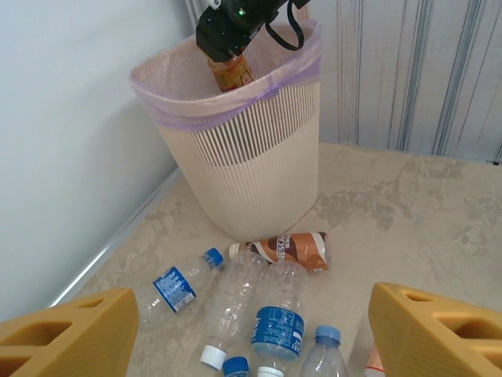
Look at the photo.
- L/R offset to the lilac liner from the tips?
- 1.7 centimeters left
- Tell me how to nudge the arm so it's aiming right at the blue-label bottle at pixel x=279, y=317.
a) 3.8 centimeters left; 24.6 centimeters up
b) 3.8 centimeters left; 24.6 centimeters down
c) 3.8 centimeters right; 24.6 centimeters down
d) 3.8 centimeters right; 24.6 centimeters up
- c) 3.8 centimeters right; 24.6 centimeters down
- In the image from the wrist camera, what shift lines the gripper up on the blue-capped bottle at pixel x=321, y=349?
a) 9.0 centimeters left; 27.3 centimeters up
b) 9.0 centimeters right; 27.3 centimeters down
c) 9.0 centimeters left; 27.3 centimeters down
d) 9.0 centimeters right; 27.3 centimeters up
- b) 9.0 centimeters right; 27.3 centimeters down
- How far must the end effector travel sideways and vertically to aim directly at the brown bottle at pixel x=229, y=75?
a) 3.1 centimeters right; 2.2 centimeters up
b) 3.1 centimeters left; 2.2 centimeters down
c) 3.1 centimeters right; 2.2 centimeters down
d) 3.1 centimeters left; 2.2 centimeters up
- d) 3.1 centimeters left; 2.2 centimeters up
- How far do the arm's fingertips sit from the brown-labelled bottle at pixel x=290, y=248?
a) 38.1 centimeters
b) 170.5 centimeters
c) 80.6 centimeters
d) 18.0 centimeters
- a) 38.1 centimeters
- What's the fingertip-to-target distance if the target is the bin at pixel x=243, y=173?
a) 33.6 centimeters
b) 61.9 centimeters
c) 113.9 centimeters
d) 209.7 centimeters
- a) 33.6 centimeters
